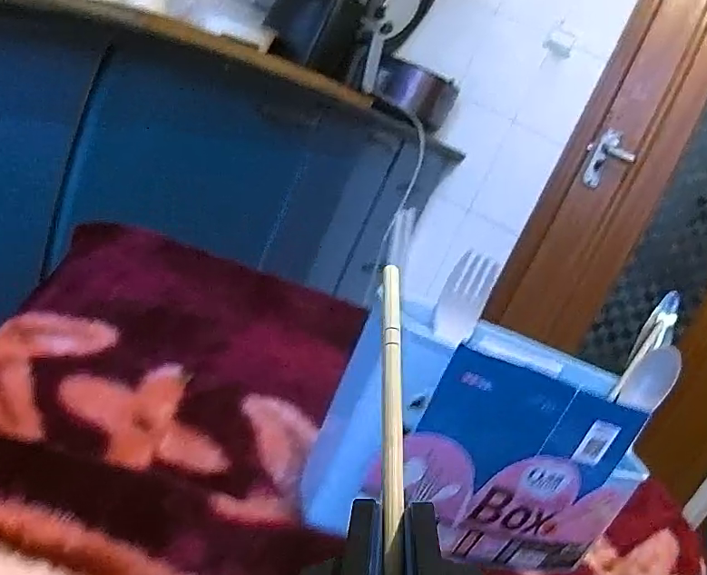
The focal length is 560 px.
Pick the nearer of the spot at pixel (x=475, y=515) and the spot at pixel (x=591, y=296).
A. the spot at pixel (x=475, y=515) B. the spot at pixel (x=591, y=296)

A

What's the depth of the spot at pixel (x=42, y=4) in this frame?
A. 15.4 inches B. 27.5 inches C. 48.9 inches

A

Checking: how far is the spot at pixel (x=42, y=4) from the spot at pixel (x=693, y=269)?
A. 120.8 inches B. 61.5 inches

B

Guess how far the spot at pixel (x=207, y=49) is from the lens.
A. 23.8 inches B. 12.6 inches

A

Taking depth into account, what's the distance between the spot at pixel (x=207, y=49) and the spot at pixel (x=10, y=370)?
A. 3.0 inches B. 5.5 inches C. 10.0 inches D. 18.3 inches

D

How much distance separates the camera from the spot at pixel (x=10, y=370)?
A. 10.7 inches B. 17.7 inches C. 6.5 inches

A

